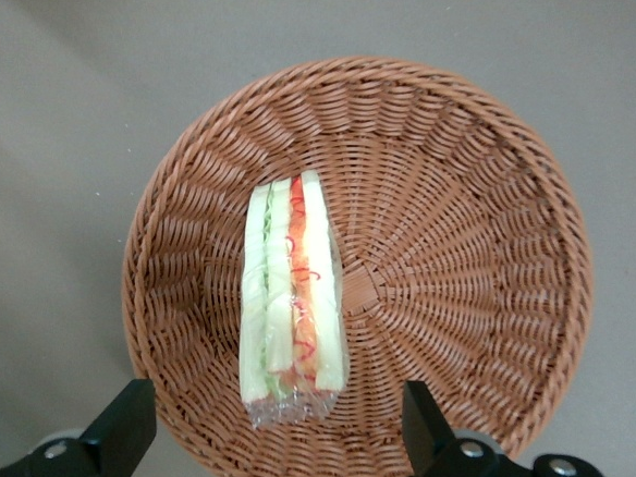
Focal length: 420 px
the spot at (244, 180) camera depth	30 cm
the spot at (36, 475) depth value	9 cm
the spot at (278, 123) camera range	28 cm
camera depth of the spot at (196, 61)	30 cm
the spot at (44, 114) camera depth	30 cm
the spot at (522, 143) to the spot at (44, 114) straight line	32 cm
